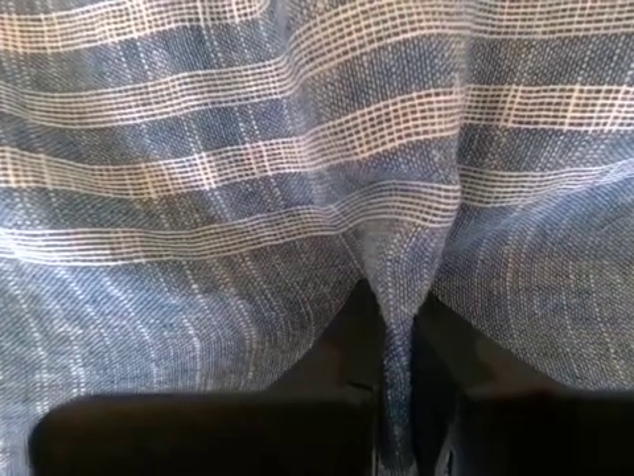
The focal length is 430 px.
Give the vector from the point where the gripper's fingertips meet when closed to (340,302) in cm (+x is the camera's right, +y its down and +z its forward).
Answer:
(-1.2, -0.3, 0.0)

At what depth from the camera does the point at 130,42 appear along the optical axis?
0.10 metres

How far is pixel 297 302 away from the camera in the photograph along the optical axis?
4.31 inches

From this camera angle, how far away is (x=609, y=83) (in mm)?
79

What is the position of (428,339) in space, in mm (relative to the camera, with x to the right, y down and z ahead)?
(20, 18, 75)

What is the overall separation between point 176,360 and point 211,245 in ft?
0.11

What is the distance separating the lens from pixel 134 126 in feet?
0.33

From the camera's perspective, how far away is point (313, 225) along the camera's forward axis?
10.5 centimetres

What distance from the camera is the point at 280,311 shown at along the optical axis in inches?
4.33

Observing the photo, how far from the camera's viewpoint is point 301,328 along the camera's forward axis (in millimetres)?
111

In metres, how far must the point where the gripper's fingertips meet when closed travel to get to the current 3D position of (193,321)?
0.05

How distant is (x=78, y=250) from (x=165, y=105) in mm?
39

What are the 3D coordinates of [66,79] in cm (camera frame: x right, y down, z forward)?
(-5.5, -3.5, 9.8)

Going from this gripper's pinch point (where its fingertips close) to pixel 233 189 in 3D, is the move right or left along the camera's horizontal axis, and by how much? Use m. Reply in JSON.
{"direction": "left", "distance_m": 0.037}

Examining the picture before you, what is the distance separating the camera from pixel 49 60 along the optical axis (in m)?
0.10

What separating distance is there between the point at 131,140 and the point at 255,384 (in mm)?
67

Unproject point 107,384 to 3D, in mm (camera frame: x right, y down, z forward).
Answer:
(-54, 38, 115)

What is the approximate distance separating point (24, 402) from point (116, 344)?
0.03 meters

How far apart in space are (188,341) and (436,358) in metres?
0.07

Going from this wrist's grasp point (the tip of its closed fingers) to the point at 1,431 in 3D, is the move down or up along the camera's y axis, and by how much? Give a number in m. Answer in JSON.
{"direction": "down", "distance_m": 0.032}

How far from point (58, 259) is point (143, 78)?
1.80 inches

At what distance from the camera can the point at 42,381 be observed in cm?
11.5
